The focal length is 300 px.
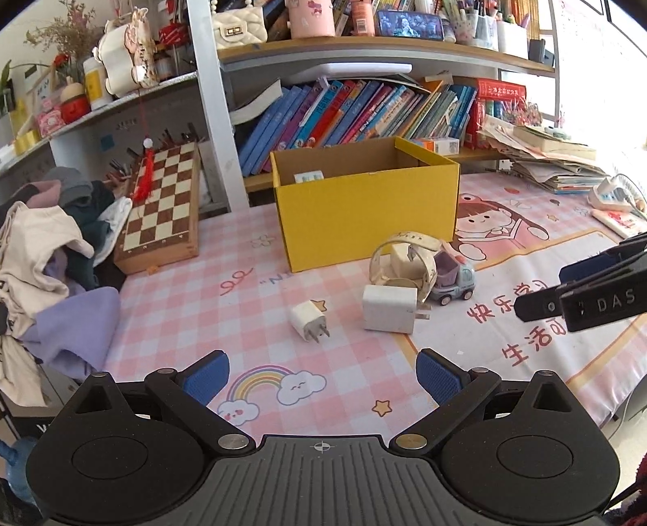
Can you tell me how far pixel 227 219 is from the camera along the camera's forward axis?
1.861 ft

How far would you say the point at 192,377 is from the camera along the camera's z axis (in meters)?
0.10

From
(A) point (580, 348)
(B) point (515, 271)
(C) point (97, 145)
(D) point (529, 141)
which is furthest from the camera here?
(C) point (97, 145)

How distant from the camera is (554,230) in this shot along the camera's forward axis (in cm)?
41.9

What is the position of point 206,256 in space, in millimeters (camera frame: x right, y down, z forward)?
(-186, -12, 457)

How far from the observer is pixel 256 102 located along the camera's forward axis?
537mm

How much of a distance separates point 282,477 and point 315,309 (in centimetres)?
24.7

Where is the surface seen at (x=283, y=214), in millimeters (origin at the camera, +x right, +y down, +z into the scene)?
(-46, -57, 347)

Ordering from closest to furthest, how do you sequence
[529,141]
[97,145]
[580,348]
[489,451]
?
[489,451], [580,348], [529,141], [97,145]

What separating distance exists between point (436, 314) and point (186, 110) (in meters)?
0.80

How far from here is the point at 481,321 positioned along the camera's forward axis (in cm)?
28.3

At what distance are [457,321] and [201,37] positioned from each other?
0.60 metres

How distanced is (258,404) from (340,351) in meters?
0.09

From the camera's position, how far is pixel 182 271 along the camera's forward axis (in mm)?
429

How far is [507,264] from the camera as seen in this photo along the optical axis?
0.36m

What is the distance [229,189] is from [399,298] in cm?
43.7

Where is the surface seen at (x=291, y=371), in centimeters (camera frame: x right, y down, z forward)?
(-2.9, 9.8, 26.3)

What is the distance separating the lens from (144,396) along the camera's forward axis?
0.252 ft

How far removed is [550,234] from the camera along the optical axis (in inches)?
16.15

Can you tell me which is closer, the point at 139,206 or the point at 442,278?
the point at 442,278

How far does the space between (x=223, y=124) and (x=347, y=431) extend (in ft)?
1.74

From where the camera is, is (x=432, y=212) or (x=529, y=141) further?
(x=529, y=141)

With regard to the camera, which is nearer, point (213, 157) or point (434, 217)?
point (434, 217)
